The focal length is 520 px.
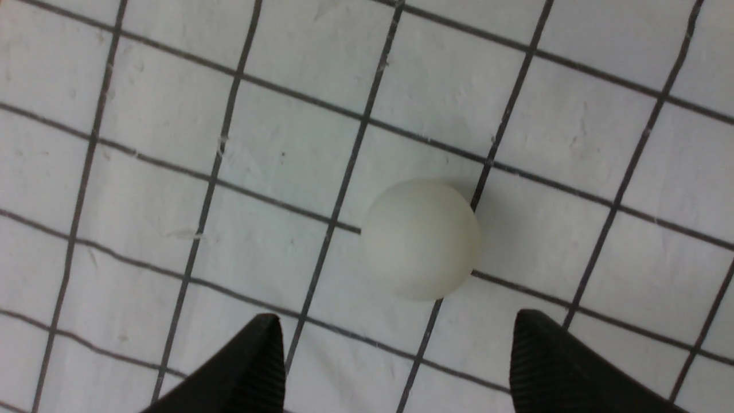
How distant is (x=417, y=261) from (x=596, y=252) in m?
0.066

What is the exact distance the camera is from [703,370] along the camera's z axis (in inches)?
7.71

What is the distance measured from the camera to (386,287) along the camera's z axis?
0.200 metres

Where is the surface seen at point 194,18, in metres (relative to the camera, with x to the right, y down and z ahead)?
(-0.066, -0.071, 0.188)

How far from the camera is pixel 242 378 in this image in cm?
9.0

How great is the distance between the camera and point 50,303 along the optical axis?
0.693ft

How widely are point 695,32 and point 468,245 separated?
0.105 m

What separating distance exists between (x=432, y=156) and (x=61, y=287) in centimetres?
15.6

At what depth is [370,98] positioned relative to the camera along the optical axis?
0.189 m

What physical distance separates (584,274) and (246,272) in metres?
0.128

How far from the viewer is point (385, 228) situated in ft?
0.641

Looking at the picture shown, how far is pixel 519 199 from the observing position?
0.626 ft

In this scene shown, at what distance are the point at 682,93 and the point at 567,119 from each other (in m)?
0.039

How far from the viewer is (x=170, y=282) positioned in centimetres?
20.6

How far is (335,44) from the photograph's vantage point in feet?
0.610

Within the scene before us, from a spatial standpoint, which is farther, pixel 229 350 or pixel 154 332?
pixel 154 332

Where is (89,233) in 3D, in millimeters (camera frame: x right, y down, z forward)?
(-113, 7, 204)

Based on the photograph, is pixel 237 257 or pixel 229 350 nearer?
pixel 229 350

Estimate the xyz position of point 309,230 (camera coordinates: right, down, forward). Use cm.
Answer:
(-2.6, 0.6, 19.8)

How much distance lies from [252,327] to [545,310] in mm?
127

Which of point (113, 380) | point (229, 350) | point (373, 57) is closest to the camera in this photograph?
point (229, 350)

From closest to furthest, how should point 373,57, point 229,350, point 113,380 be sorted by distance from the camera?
point 229,350, point 373,57, point 113,380
